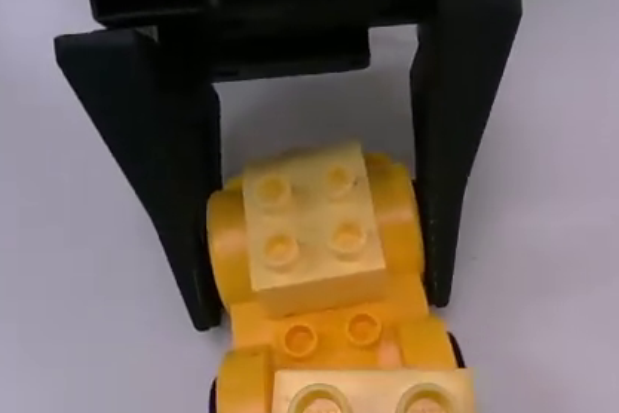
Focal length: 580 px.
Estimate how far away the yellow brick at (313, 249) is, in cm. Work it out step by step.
Physical size ≈ 4.0 cm
Endpoints: (298, 153), (323, 307)
Size in pixels = √((323 − 298)² + (307 − 153)²) = 156 px
Depth = focal length × physical size / size in pixels = 580 × 4.0 / 156 = 14.9 cm
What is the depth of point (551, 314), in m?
0.168
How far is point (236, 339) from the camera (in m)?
0.145
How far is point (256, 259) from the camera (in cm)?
13.9
